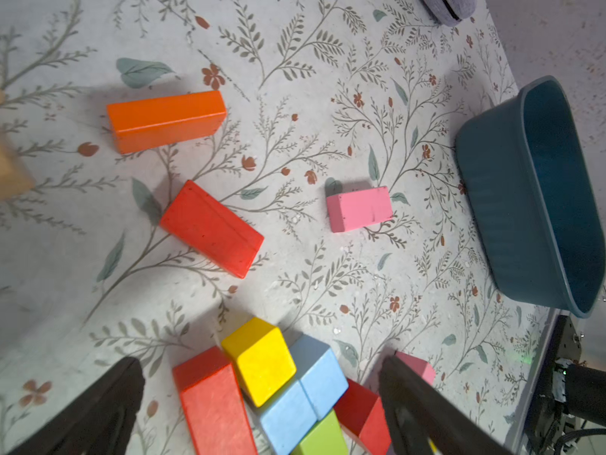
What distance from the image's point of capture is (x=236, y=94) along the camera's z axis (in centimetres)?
17.9

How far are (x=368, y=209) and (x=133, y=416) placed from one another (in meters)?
0.20

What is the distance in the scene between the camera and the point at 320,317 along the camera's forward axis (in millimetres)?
205

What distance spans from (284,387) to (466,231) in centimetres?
29.1

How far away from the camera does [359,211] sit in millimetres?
220

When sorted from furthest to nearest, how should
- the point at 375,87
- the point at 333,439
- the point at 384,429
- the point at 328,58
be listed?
the point at 375,87 → the point at 328,58 → the point at 384,429 → the point at 333,439

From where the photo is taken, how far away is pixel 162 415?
0.13m

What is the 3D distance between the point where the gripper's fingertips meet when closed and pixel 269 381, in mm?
61

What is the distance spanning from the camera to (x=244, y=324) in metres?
0.17

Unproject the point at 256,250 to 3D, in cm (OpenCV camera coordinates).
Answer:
(-3.2, 1.4, 16.2)

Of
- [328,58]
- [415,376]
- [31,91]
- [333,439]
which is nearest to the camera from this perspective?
[415,376]

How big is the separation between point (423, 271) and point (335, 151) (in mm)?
152

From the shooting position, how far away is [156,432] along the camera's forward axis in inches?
5.15

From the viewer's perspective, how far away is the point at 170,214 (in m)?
0.13

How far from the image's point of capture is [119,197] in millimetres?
130

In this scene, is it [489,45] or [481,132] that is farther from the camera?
[489,45]

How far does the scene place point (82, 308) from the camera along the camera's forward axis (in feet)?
0.38

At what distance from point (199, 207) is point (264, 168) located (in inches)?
2.45

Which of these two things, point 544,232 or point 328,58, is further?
point 544,232

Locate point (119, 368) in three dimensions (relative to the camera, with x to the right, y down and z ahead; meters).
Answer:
(-0.064, 0.046, 0.080)

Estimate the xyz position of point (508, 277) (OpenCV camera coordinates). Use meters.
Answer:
(0.241, 0.056, 0.343)

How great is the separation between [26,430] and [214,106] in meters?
0.18

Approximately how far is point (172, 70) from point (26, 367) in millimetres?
171

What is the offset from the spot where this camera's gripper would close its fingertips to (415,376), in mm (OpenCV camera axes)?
(46, -9, -15)

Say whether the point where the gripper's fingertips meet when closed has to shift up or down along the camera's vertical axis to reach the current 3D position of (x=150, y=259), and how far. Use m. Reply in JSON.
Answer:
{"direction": "up", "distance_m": 0.032}

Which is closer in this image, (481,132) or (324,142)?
(324,142)

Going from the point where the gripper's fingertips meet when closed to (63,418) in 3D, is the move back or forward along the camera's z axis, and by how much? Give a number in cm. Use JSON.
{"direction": "back", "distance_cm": 3.6}
